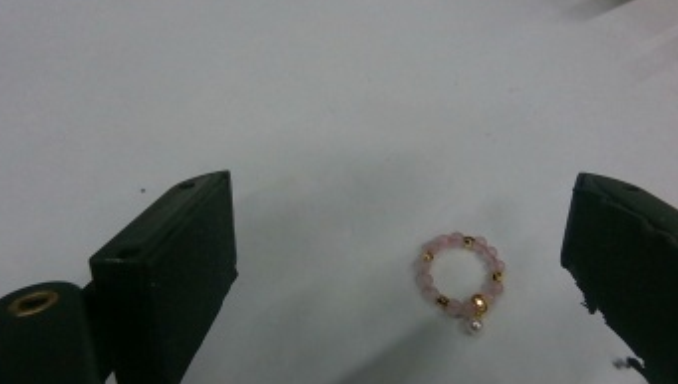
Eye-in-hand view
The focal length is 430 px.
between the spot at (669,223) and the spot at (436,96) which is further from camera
spot at (436,96)
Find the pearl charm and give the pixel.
(460,273)
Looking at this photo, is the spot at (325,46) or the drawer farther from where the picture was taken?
Can't see any drawer.
